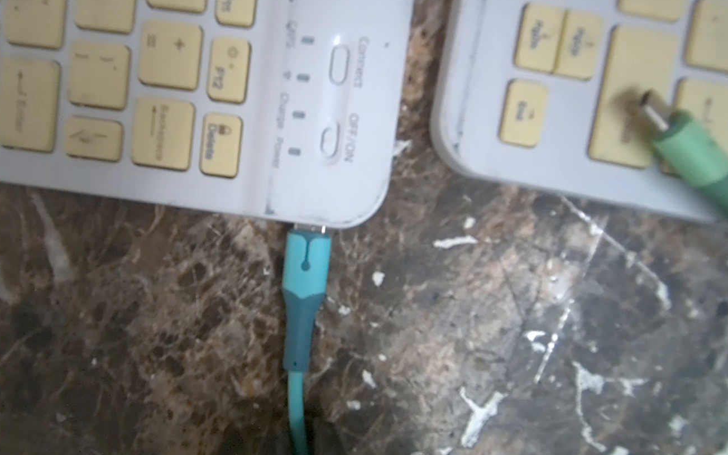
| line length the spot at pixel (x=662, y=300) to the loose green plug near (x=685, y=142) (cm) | 4 |
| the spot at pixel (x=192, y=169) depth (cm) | 9 |
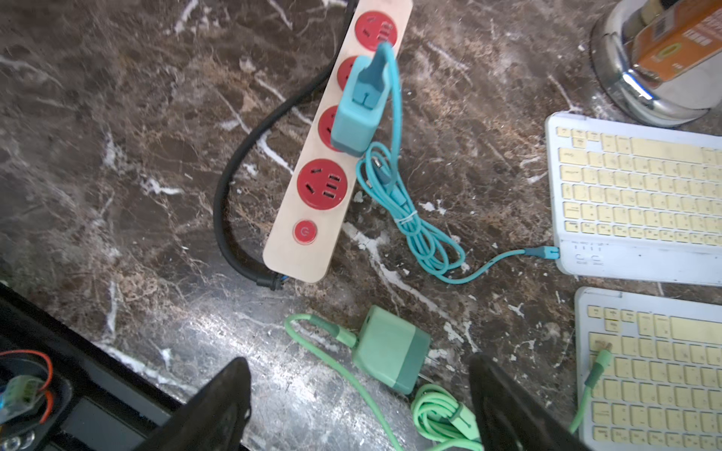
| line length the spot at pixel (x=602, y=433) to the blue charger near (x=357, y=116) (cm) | 30 |
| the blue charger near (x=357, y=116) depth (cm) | 15 |
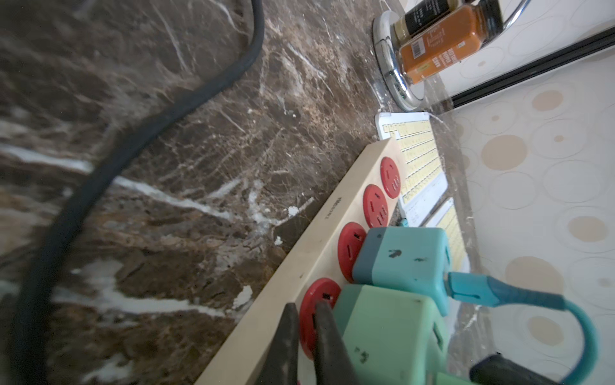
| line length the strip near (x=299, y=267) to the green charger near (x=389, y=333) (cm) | 5 |
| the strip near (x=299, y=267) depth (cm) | 12 |
